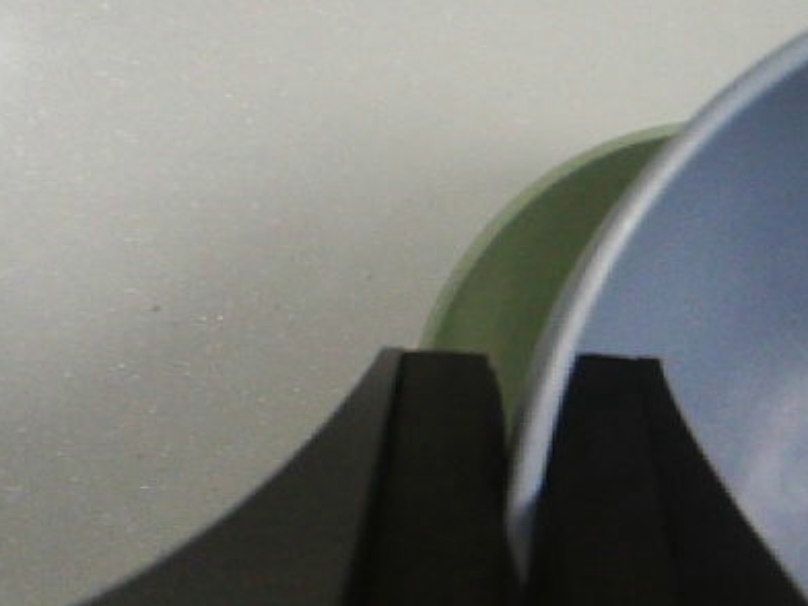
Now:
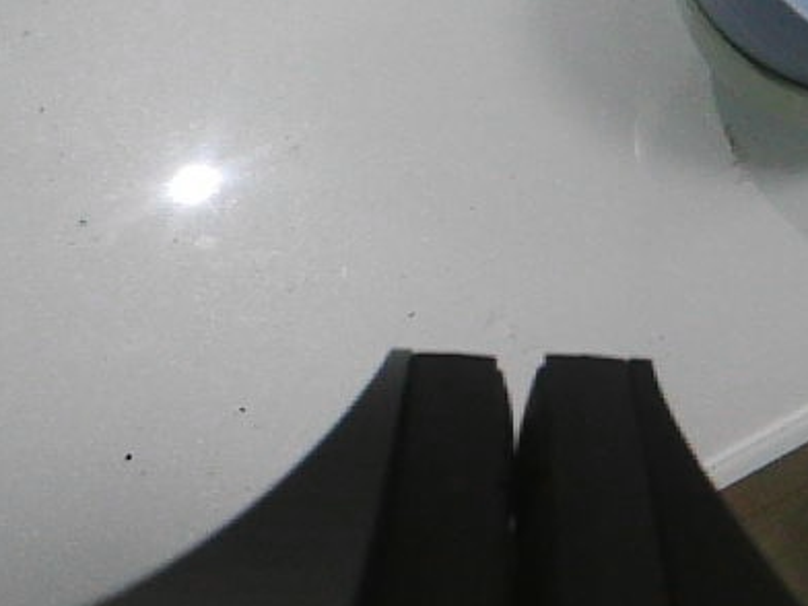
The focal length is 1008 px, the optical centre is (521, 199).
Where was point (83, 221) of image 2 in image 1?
out of view
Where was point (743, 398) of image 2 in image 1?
out of view
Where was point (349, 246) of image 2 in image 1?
out of view
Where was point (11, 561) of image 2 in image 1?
out of view
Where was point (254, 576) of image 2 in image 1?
on the gripper
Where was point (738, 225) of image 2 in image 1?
out of view
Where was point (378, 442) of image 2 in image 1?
on the gripper
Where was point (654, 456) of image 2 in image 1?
on the gripper
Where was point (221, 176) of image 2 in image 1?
out of view
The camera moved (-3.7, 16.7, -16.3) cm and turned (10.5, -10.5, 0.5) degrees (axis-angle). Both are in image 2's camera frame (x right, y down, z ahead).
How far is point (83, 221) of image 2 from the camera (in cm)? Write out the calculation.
Same point in image 1: out of view, so can't triangulate
Estimated depth ≈ 36.1 cm
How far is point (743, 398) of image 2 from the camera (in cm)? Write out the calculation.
Same point in image 1: out of view, so can't triangulate
Estimated depth ≈ 33.3 cm
